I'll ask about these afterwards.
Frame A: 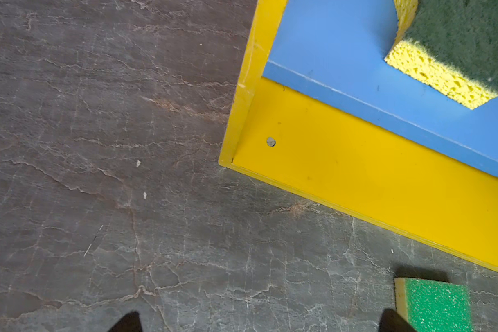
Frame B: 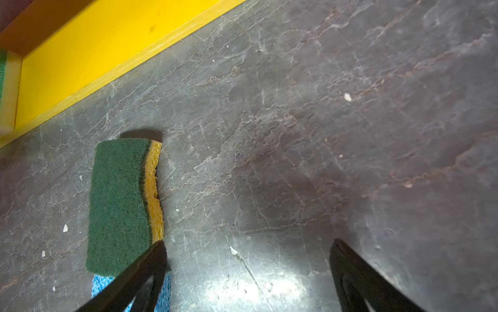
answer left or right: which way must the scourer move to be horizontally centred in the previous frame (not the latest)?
left

